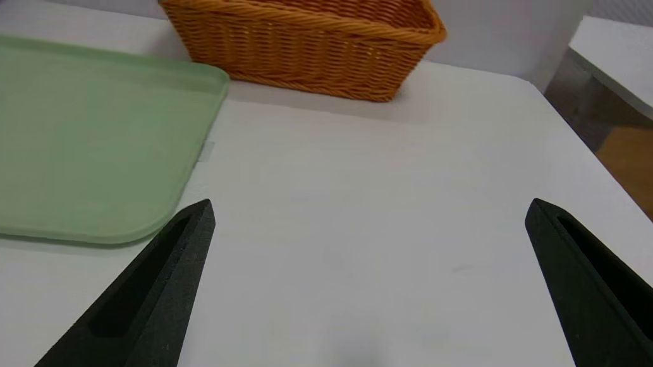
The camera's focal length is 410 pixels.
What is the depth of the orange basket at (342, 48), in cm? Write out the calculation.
Real span ≈ 24.6 cm
Opposite edges: (188, 50), (427, 50)
Span in the image = 427 − 188 = 239 px
Depth = focal length × real span ÷ span in the image = 410 × 24.6 ÷ 239 = 42.2 cm
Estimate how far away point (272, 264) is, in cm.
26.3
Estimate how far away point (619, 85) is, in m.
0.638
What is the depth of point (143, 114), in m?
0.365
